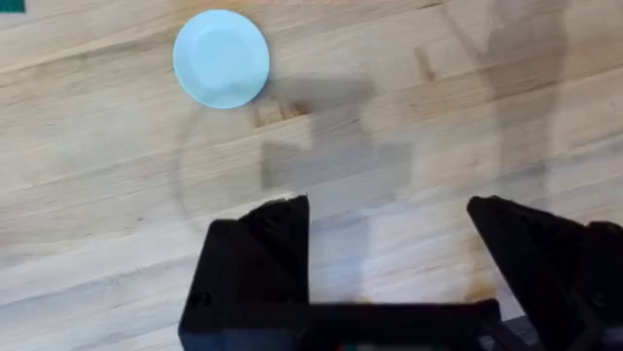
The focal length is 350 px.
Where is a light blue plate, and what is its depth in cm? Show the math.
Position in the image: (221, 58)
Edges: (172, 59), (270, 59)
Size in pixels = 270 - 172 = 98 px
Real size: about 11.6 cm
Distance from the camera = focal length * real size / size in pixels = 350 * 11.6 / 98 = 41.4 cm
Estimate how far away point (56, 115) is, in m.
0.434
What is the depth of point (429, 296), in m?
0.502
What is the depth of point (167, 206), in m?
0.459
